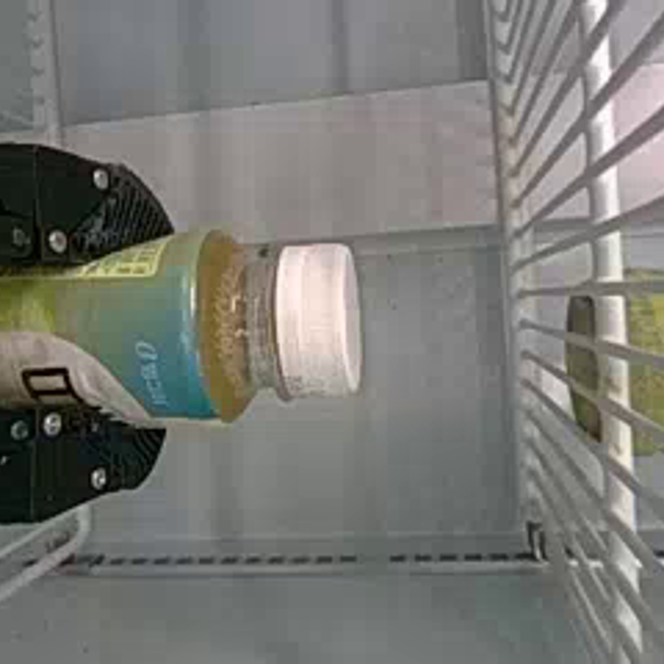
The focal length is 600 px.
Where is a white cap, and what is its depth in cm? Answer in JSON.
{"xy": [319, 311], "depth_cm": 14.4}
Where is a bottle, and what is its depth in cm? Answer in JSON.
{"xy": [197, 322], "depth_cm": 14.0}
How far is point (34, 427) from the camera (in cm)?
13.2
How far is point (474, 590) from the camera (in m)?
0.31
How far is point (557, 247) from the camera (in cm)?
22.9
